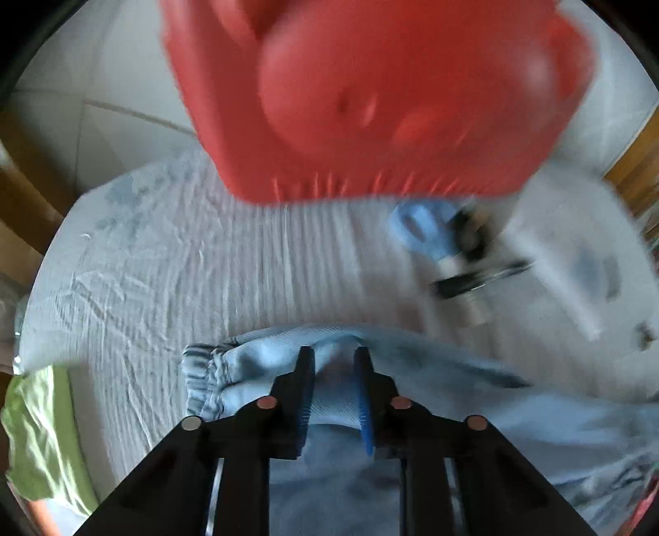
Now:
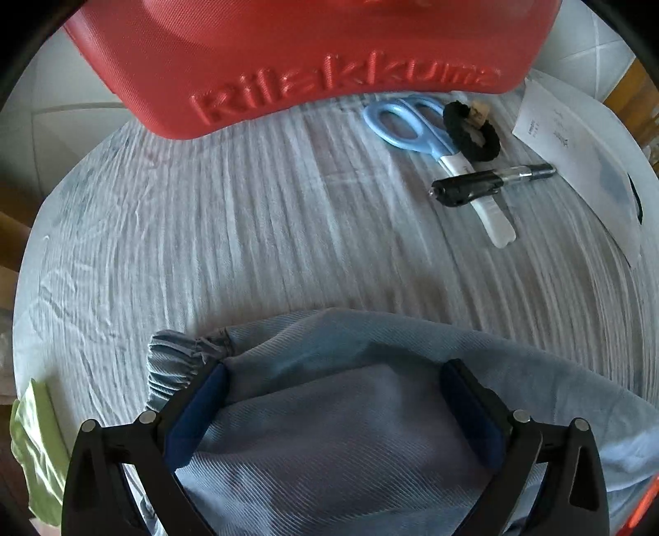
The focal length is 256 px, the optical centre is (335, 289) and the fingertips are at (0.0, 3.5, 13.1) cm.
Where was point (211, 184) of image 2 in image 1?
[272, 249]
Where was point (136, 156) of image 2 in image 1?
[198, 195]
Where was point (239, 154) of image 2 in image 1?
[296, 230]
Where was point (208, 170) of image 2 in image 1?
[270, 236]
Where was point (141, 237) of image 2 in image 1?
[205, 276]
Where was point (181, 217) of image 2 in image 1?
[245, 269]
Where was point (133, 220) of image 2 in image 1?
[197, 258]
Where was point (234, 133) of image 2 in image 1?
[292, 210]
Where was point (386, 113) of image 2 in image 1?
[408, 219]
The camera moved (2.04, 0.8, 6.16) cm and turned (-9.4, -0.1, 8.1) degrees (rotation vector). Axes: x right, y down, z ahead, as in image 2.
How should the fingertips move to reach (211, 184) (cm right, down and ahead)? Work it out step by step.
Match in image 1: (272, 249)
Lens distortion: too large to triangulate
Estimated depth ≈ 13.7 cm
Right of the camera ≈ -7.8 cm
Down from the camera ≈ -6.6 cm
From the fingertips = (right, down, depth) − fingertips = (-7.8, -6.6, 13.7) − (0.0, 3.5, 13.1) = (-7.8, -10.1, 0.6) cm
Between the fingers? no
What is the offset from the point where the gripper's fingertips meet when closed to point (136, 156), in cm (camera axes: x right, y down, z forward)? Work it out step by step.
Match in image 1: (198, 195)
Lens distortion: too large to triangulate
Estimated depth ≈ 16.1 cm
Right of the camera ≈ -18.8 cm
Down from the camera ≈ -12.6 cm
From the fingertips = (right, down, depth) − fingertips = (-18.8, -12.6, 16.1) − (0.0, 3.5, 13.1) = (-18.8, -16.1, 3.0) cm
Between the fingers? no
